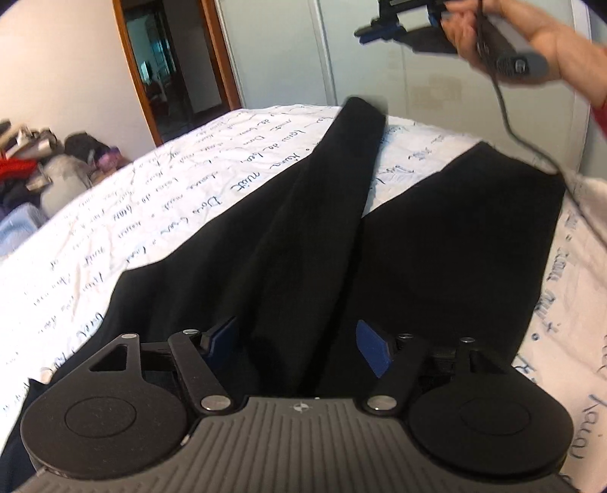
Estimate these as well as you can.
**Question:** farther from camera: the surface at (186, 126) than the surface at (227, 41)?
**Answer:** yes

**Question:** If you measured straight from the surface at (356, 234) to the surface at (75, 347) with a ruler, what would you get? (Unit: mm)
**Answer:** ~266 mm

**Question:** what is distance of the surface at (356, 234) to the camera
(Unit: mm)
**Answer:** ~214 mm

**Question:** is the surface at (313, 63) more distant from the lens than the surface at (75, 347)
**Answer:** yes

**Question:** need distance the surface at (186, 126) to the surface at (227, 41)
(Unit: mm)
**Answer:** ~2549 mm

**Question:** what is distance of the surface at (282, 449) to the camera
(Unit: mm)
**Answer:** ~46 mm

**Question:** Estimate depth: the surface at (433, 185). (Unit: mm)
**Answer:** ~253 mm

